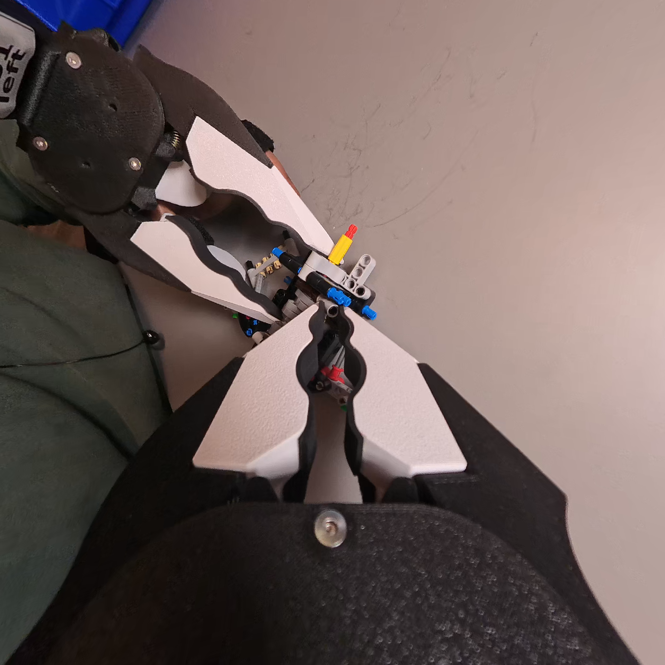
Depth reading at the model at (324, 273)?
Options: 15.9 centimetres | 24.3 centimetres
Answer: 15.9 centimetres
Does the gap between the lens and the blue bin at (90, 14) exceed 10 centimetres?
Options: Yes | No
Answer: Yes
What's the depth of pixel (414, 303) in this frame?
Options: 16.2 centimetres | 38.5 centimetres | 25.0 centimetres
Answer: 16.2 centimetres
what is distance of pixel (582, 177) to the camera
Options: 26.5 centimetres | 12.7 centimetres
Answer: 12.7 centimetres
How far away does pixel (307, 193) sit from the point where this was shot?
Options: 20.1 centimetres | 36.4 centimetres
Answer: 20.1 centimetres
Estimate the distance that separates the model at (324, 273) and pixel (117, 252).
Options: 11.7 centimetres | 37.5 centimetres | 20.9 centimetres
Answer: 11.7 centimetres
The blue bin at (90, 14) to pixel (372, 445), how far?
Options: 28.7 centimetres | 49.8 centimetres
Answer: 49.8 centimetres
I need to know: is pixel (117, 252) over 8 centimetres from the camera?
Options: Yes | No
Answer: Yes
